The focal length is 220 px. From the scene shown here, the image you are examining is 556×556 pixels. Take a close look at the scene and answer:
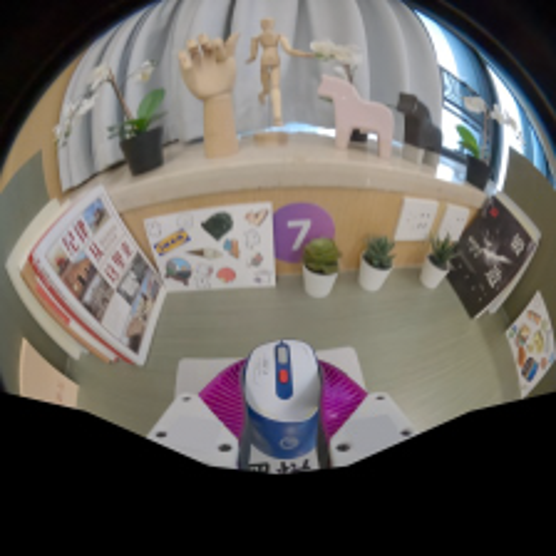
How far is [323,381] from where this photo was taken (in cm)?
11.6

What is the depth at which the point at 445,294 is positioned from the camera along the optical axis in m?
0.356

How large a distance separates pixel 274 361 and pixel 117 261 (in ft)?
0.942

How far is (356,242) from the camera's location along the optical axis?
1.185ft

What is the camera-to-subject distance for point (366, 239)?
35.9 cm

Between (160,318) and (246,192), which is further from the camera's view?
(160,318)

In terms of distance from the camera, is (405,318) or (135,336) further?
(405,318)

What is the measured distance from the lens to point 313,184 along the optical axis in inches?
11.24

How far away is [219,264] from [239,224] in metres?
0.080

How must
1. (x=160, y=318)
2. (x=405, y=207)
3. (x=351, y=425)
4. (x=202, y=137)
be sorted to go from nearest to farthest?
(x=351, y=425)
(x=405, y=207)
(x=160, y=318)
(x=202, y=137)

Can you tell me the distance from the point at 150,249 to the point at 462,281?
0.630m

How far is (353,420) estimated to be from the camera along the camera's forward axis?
7.5cm

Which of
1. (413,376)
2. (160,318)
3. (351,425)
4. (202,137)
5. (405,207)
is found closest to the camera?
(351,425)

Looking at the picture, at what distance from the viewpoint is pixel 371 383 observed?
25.3 cm

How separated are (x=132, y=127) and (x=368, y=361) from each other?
20.43 inches

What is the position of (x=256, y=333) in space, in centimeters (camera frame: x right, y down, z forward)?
(-3.2, 8.5, 31.9)

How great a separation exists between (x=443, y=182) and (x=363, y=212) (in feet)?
0.582

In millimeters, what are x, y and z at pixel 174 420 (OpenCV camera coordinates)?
(-46, 64, 72)

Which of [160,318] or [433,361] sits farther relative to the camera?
[160,318]

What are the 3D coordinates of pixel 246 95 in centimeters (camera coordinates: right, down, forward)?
(-8.1, -46.7, 40.3)

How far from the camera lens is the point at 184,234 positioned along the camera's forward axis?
31.8 cm

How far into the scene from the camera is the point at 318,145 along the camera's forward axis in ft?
1.136

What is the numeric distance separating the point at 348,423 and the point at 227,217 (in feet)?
0.982
